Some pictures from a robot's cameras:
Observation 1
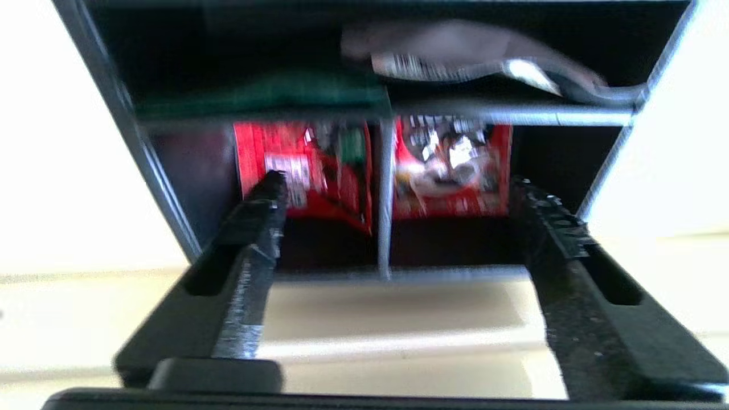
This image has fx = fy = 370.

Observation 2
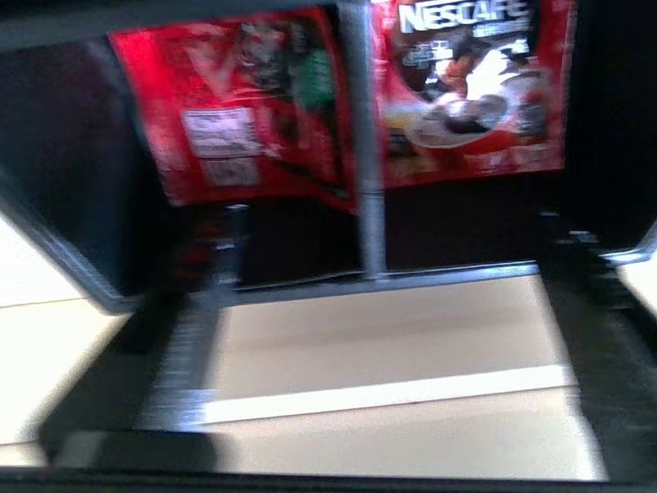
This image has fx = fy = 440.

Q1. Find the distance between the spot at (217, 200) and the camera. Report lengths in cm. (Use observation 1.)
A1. 16.7 cm.

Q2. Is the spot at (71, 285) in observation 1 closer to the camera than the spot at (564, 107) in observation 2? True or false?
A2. False.

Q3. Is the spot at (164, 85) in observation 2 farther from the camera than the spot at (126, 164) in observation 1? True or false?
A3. False.

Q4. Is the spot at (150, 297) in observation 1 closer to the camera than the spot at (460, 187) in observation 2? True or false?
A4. False.

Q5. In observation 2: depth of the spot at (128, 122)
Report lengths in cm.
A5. 14.1 cm.

